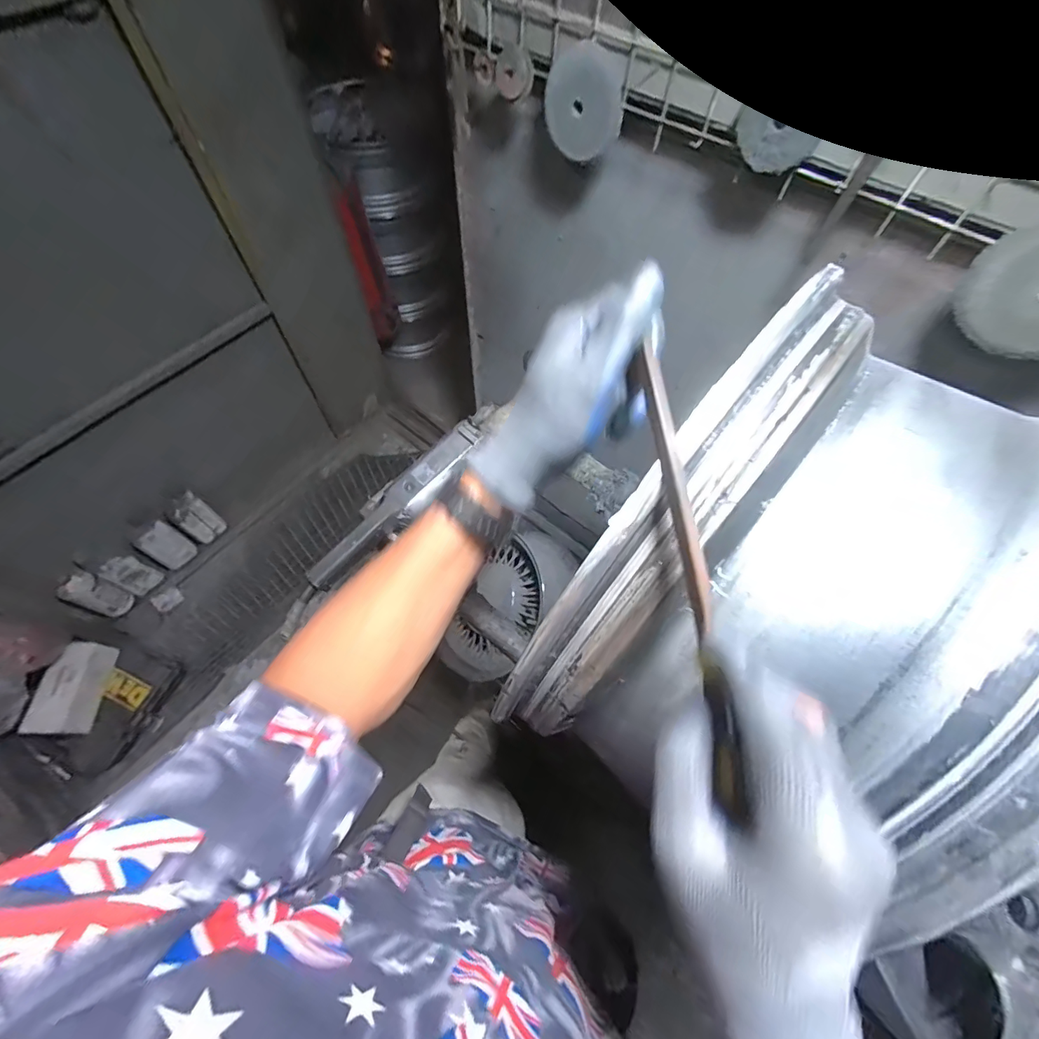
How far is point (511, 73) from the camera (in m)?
0.585
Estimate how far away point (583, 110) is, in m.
0.556
